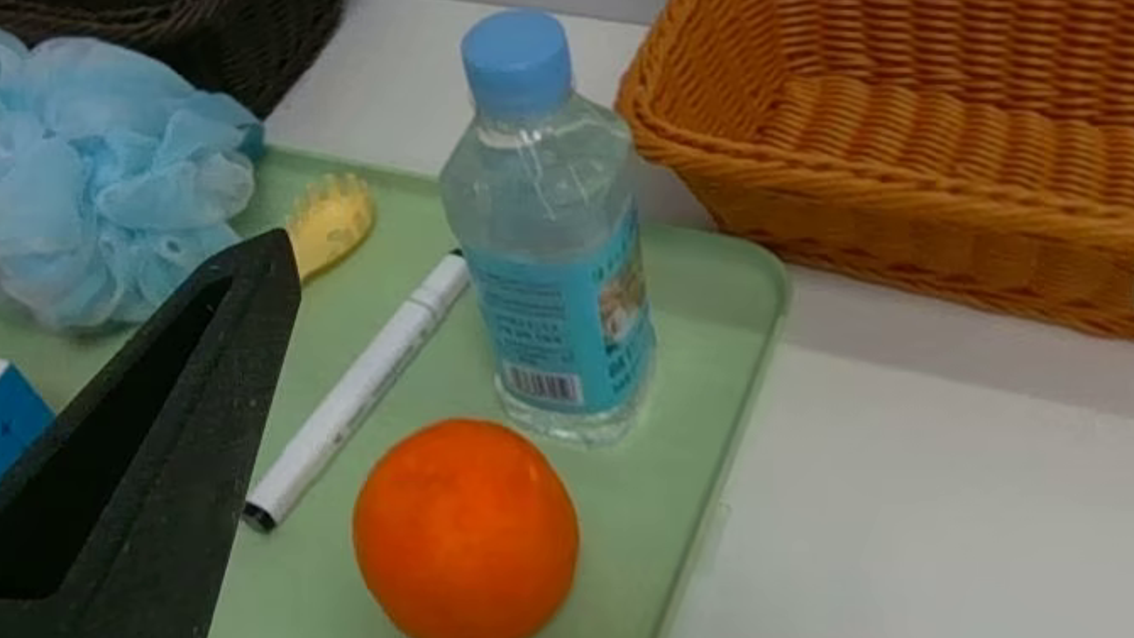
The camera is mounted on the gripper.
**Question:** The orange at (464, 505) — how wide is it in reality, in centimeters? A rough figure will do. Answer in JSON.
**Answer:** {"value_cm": 7}

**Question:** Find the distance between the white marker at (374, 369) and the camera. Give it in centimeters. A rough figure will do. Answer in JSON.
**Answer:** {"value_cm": 46}

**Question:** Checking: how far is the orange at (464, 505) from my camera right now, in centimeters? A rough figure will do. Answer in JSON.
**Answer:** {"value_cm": 34}

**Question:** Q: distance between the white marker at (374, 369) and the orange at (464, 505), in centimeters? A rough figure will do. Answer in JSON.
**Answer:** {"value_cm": 14}

